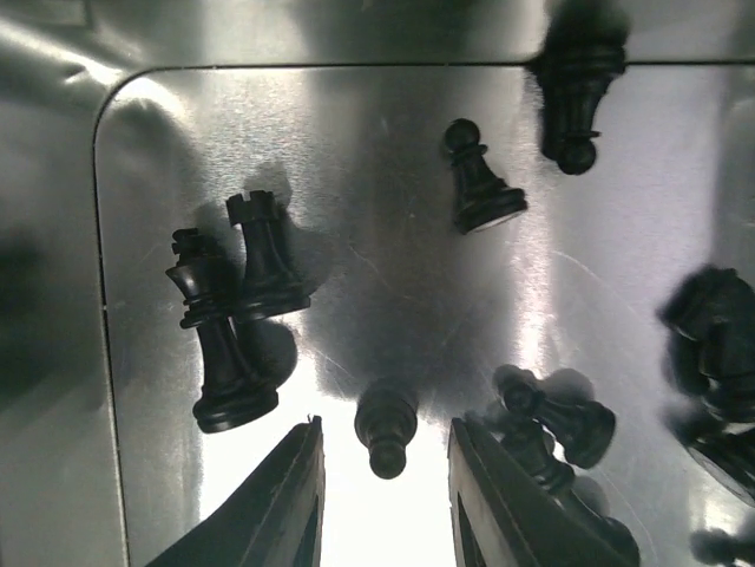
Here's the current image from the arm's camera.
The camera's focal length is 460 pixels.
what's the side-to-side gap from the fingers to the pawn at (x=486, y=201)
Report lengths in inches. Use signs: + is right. 0.8
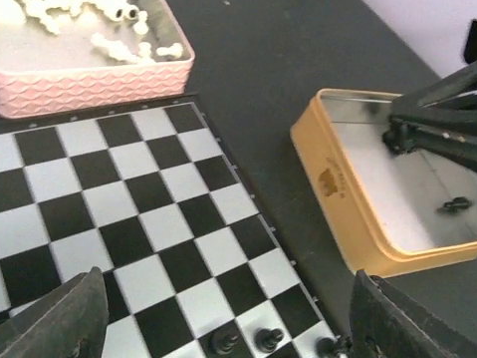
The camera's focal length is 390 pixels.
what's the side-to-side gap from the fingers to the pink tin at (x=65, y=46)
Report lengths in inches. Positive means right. -6.5
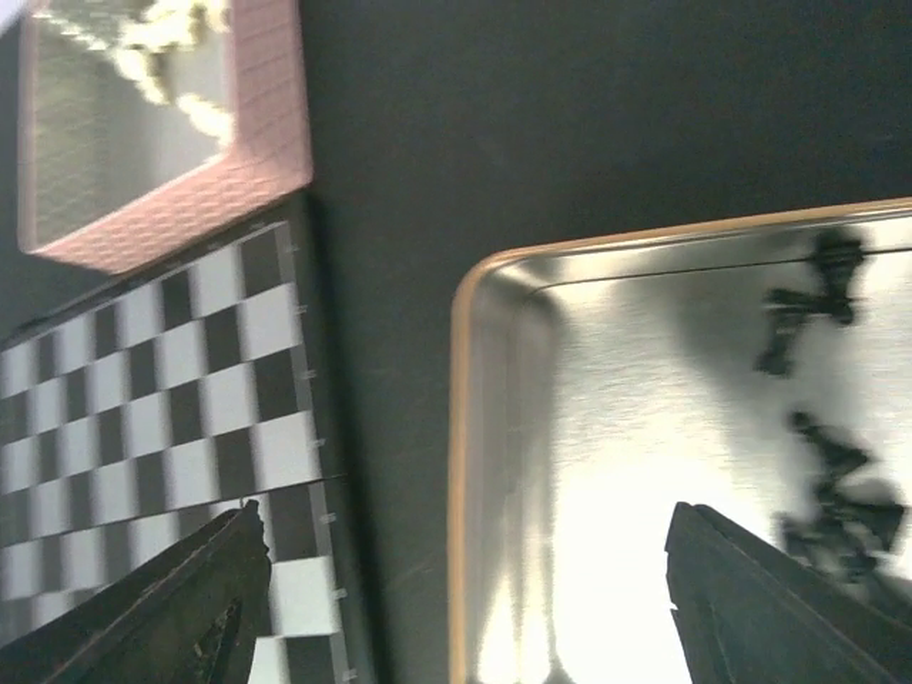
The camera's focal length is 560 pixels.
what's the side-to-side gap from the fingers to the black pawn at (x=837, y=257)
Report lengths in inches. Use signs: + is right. 4.8
